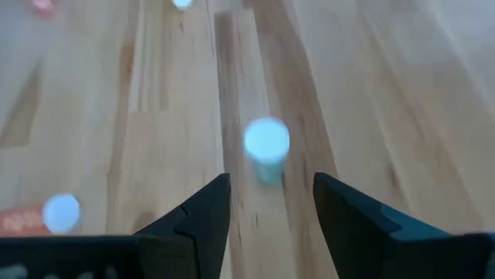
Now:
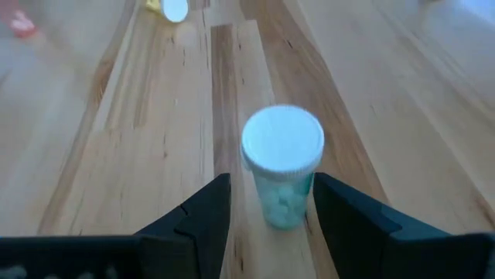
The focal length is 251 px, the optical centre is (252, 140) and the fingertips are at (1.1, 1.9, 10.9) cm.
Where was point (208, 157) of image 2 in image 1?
[218, 140]
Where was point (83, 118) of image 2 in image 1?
[118, 100]
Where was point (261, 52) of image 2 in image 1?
[256, 45]
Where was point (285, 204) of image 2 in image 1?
[269, 172]
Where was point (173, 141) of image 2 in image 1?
[192, 123]
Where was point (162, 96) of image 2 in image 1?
[179, 83]
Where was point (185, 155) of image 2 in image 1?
[202, 136]
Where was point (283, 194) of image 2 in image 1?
[268, 167]
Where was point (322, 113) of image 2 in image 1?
[300, 101]
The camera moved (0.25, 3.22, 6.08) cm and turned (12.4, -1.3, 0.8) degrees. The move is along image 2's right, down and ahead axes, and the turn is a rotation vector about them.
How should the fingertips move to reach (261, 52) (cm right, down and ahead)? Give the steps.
In image 1: (256, 45)
Lens distortion: small
Corrected for the turn = (256, 45) rotated by (-12.4, 1.3, -0.8) degrees = (260, 103)
Shift in y = 103 - 52 = 51 px
Pixels from centre = 103 - 140 = -37 px
Depth = (focal length · move down - pixels from centre · move ahead) / shift = (251 · 3.22 - (-37) · 6.08) / 51 = (808.22 - (-224.96)) / 51 = 1033.18 / 51 = 20.3 cm
Right of the camera = (x - centre x) · depth / focal length = (261 - 252) · 20.3 / 251 = 0.7 cm
Down from the camera = (y - centre y) · depth / focal length = (52 - 140) · 20.3 / 251 = -7.1 cm
From the fingertips = (right, down, depth) - fingertips = (0.7, -7.1, 20.3) - (1.1, 1.9, 10.9) = (-0.4, -9.0, 9.4) cm
If I closed now, would that point be between the fingertips? no
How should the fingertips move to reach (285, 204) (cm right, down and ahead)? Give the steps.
In image 1: (269, 172)
Lens distortion: small
Corrected for the turn = (269, 172) rotated by (-12.4, 1.3, -0.8) degrees = (277, 230)
Shift in y = 230 - 204 = 26 px
Pixels from centre = 230 - 140 = 90 px
Depth = (focal length · move down - pixels from centre · move ahead) / shift = (251 · 3.22 - 90 · 6.08) / 26 = (808.22 - 547.2) / 26 = 261.02 / 26 = 10.0 cm
Right of the camera = (x - centre x) · depth / focal length = (285 - 252) · 10.0 / 251 = 1.3 cm
Down from the camera = (y - centre y) · depth / focal length = (204 - 140) · 10.0 / 251 = 2.5 cm
From the fingertips = (right, down, depth) - fingertips = (1.3, 2.5, 10.0) - (1.1, 1.9, 10.9) = (0.2, 0.6, -0.9) cm
If I closed now, would that point be between the fingertips? yes
